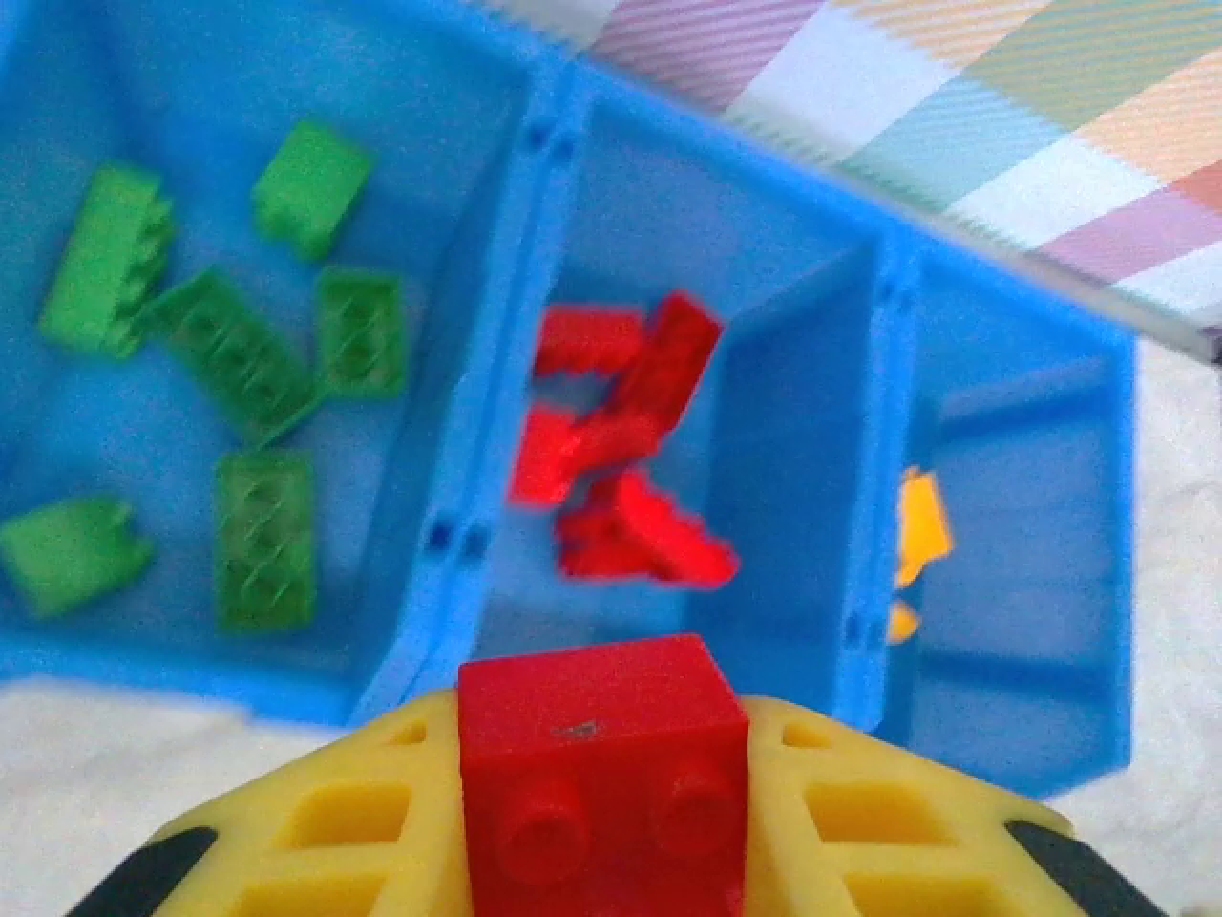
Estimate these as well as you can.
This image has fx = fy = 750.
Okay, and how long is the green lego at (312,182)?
About 4.6 cm.
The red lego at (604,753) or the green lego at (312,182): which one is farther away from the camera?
The green lego.
